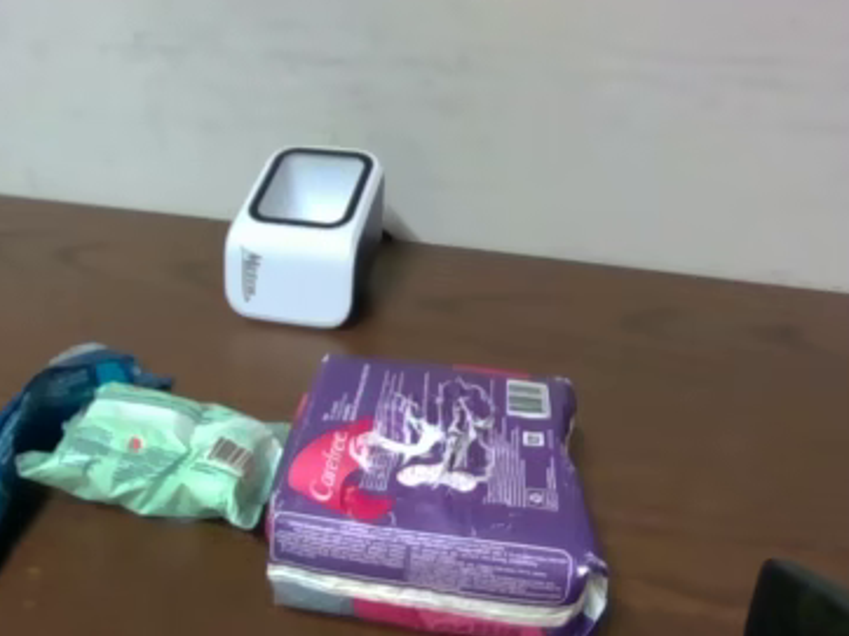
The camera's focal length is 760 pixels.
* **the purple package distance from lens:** 27.1 centimetres
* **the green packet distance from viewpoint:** 33.9 centimetres
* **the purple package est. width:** 11.4 centimetres
